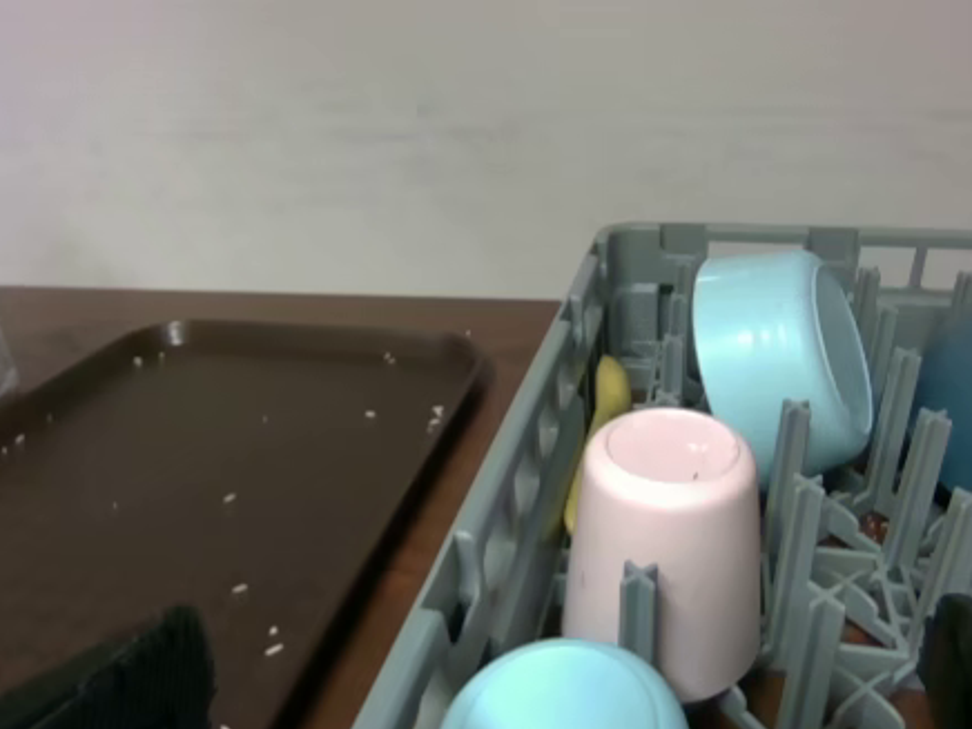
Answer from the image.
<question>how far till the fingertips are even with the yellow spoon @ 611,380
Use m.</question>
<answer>about 0.315 m</answer>
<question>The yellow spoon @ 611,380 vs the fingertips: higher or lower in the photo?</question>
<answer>higher</answer>
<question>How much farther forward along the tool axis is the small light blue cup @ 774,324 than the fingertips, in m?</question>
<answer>about 0.232 m</answer>
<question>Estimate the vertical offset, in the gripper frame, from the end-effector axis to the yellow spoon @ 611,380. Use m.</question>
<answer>down: 0.094 m</answer>
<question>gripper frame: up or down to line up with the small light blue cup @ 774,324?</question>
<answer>down</answer>
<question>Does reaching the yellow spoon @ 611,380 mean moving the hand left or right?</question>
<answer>right</answer>
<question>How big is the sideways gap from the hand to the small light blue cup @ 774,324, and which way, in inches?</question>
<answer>right: 3.8 in</answer>
